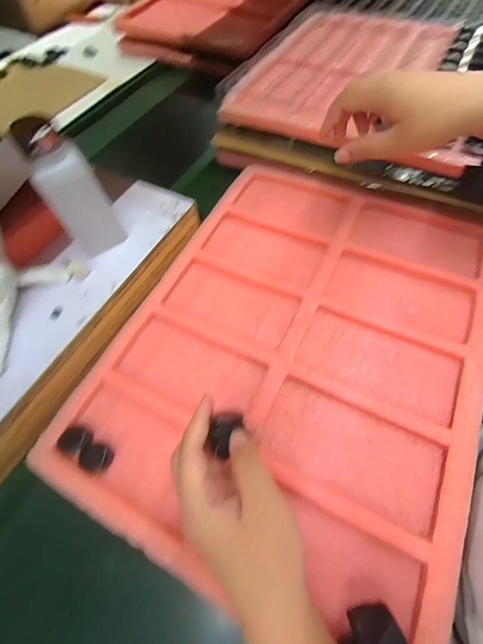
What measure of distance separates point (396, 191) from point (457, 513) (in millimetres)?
379

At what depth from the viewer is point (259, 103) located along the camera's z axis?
43.8 cm

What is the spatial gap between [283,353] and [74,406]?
23.3 cm

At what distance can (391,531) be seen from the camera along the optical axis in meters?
0.248

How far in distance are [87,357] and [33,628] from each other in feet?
1.392

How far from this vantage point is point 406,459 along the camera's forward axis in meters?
0.280

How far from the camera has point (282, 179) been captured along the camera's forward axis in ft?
1.544

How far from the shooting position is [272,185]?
47.1 cm

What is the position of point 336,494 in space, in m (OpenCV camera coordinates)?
(0.084, 0.154, 0.265)

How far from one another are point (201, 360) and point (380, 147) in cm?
27.7

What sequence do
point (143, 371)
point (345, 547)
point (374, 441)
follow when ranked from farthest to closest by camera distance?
point (143, 371), point (374, 441), point (345, 547)

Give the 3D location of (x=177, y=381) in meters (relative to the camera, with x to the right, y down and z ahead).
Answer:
(-0.070, 0.065, 0.327)

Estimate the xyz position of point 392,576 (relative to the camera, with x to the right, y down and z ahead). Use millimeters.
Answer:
(120, 204, 239)

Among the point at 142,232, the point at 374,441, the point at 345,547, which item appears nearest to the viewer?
the point at 345,547

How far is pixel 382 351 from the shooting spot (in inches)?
13.21

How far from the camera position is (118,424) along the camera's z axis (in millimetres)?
310

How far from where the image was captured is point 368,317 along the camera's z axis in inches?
13.61

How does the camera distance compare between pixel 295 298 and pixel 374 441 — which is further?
pixel 295 298

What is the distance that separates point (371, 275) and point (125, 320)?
12.28 inches

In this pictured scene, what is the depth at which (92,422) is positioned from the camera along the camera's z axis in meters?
0.312

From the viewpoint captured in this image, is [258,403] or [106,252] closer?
[258,403]

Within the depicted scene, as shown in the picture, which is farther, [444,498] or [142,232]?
[142,232]

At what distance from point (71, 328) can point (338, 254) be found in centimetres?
33.4
